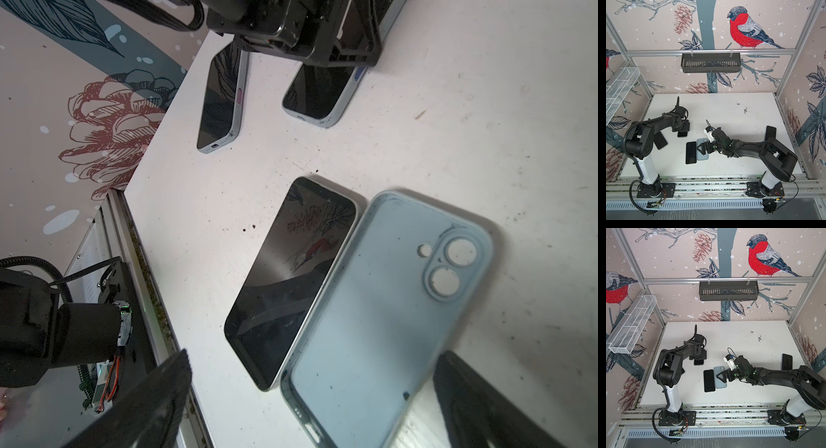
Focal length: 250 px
Input: Between the bare phone near <290, 279> and pixel <158, 258>, what's the distance, in mm? A rough figure will do. Write numbers in words.
Output: Two hundred thirty-two millimetres
Input: Is pixel <277, 104> farther from the camera than the bare phone near <290, 279>, or is it the other way around?
Output: Pixel <277, 104>
Input: Along the viewing direction, how far away is pixel <561, 70>, in mm? A rough figure will do. Write numbers in words.
Output: One hundred twenty-seven millimetres
Input: Pixel <424, 390> is how far from pixel <561, 70>, in mm? A rough figure will do. Write numbers in words.
Output: One hundred seventy-eight millimetres
Input: Is pixel <160, 254> at a shallower depth than pixel <535, 127>?
Output: No
